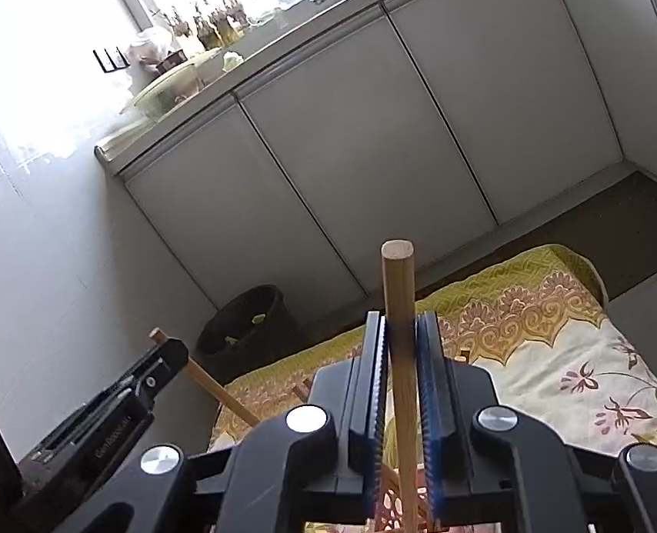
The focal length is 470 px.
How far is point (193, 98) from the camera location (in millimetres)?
1060

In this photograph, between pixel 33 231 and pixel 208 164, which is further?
pixel 208 164

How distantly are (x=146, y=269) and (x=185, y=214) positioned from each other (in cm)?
18.1

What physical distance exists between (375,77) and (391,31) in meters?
0.11

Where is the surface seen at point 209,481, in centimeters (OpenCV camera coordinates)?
(-2.2, 3.9, 7.8)

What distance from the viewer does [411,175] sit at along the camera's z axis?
1132 millimetres

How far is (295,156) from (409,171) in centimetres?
28.2

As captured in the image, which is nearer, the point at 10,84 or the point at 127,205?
the point at 10,84

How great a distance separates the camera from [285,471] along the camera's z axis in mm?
72

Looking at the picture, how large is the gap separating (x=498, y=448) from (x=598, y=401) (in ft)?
1.40

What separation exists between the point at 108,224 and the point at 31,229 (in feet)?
0.83

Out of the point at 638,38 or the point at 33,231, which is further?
the point at 33,231

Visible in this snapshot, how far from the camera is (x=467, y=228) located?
3.926ft

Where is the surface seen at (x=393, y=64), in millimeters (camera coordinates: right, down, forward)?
(140, -457, 1004)

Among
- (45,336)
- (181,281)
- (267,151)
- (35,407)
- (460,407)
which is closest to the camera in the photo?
(460,407)

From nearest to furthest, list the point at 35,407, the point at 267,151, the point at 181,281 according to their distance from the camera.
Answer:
the point at 35,407, the point at 267,151, the point at 181,281

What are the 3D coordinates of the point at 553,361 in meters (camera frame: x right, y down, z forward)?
(0.249, 0.113, 0.487)

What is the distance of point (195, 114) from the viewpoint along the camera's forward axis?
1.08 meters

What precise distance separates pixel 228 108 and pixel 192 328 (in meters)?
0.56

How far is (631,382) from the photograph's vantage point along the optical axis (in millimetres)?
402

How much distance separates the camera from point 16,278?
75.1 cm

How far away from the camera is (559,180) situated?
112.0cm

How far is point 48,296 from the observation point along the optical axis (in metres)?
0.81
